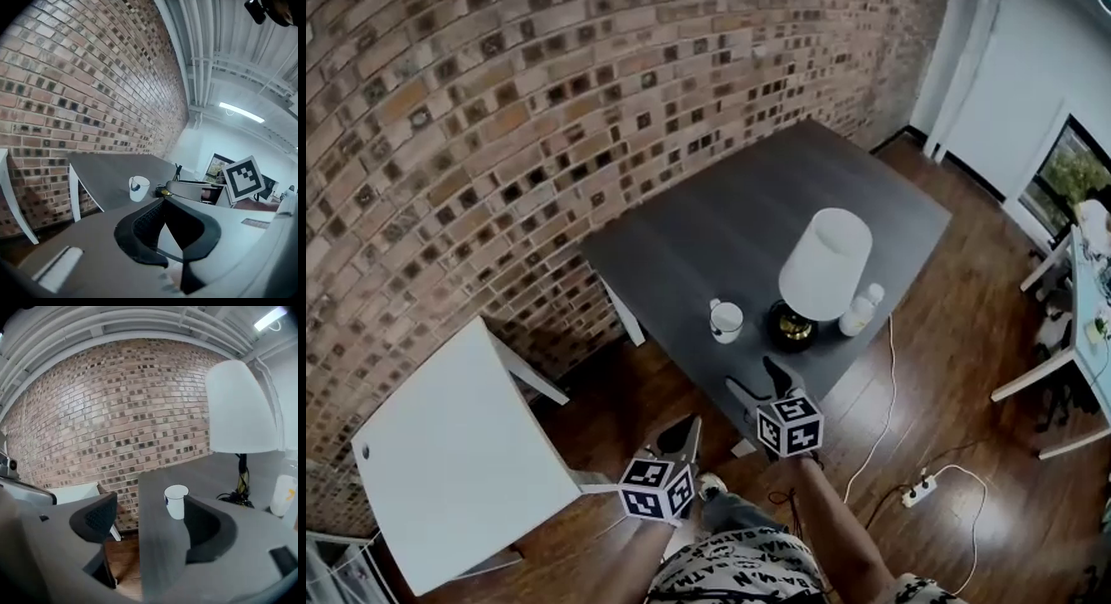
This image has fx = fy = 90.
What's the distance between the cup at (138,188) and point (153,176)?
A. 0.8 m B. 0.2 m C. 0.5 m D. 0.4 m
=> D
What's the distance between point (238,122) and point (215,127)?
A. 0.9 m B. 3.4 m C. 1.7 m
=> A
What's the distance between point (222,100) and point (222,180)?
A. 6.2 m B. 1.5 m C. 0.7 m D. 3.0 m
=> D
